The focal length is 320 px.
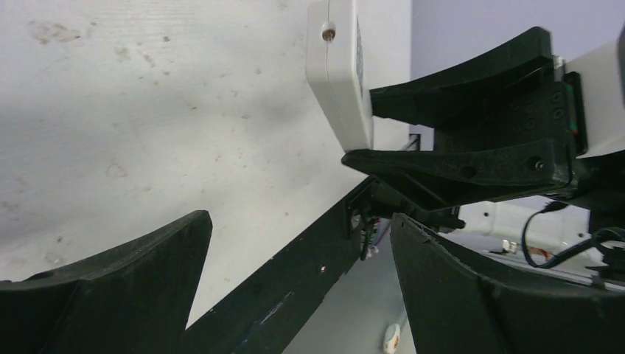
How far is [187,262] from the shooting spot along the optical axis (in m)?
0.123

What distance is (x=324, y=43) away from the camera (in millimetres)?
129

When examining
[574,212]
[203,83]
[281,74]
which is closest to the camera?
[203,83]

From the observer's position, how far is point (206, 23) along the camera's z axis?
242mm

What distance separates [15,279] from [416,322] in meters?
0.200

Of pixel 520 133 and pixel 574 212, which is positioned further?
pixel 574 212

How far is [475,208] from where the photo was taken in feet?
1.531

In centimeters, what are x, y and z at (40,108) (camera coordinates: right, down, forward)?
(-14.1, -3.8, 16.4)

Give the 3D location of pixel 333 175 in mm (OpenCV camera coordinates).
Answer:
(32, -8, 447)

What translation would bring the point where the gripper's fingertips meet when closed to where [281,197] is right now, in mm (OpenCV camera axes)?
(-27, 1, 202)

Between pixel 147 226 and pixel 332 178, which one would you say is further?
pixel 332 178

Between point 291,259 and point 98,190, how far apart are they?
0.237 m

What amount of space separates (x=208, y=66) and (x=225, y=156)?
74mm

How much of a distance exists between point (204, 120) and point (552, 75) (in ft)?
0.766

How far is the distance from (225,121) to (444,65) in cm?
60.7

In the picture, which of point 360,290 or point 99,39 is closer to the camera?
point 99,39

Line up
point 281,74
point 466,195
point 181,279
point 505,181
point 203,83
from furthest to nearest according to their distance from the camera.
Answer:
point 281,74 > point 203,83 > point 466,195 > point 505,181 > point 181,279

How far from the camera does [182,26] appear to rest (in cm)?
22.5

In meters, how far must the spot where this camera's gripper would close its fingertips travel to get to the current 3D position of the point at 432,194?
0.113

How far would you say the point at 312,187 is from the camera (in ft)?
1.328

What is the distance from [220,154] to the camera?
0.270 m

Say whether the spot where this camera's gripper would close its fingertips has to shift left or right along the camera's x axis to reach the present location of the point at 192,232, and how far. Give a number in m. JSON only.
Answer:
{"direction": "left", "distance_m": 0.042}

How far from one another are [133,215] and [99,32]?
114 millimetres

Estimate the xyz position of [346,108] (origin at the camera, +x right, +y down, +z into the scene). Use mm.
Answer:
(17, -35, 152)

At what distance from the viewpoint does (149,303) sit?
0.095 m

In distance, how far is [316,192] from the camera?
1.364ft

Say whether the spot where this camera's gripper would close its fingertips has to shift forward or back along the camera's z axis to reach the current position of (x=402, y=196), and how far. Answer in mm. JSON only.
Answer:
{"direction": "forward", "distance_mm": 87}
